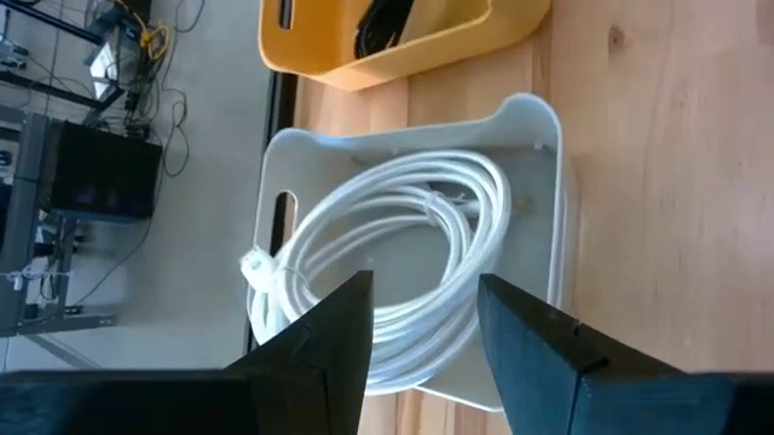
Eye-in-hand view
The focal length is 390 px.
My fingers need to get to the orange tray seen at [468, 28]. Left or right, up or down, forward or back, by how much each (centimetres)? Reply in plain English.

3.6 cm right, 8.5 cm up and 16.1 cm forward in the gripper frame.

